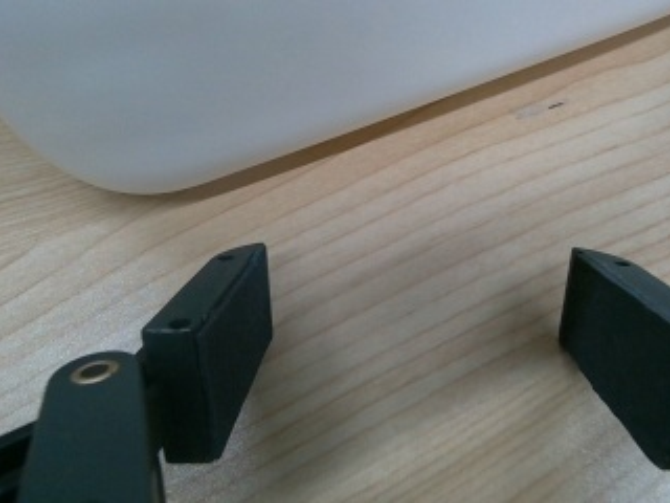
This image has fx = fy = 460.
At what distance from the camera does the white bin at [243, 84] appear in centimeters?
The scene depth at the white bin at [243, 84] is 10.4cm.
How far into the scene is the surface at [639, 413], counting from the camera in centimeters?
The surface at [639, 413] appears at a camera distance of 6.8cm.
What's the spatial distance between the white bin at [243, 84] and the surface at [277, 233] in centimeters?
Measured point to point, the white bin at [243, 84] and the surface at [277, 233] are 3.8cm apart.
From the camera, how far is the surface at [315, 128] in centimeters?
Relative to the camera, the surface at [315, 128] sits at a depth of 12.4cm.
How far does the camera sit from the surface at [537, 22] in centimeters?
The z-distance from the camera to the surface at [537, 22] is 12.2cm.
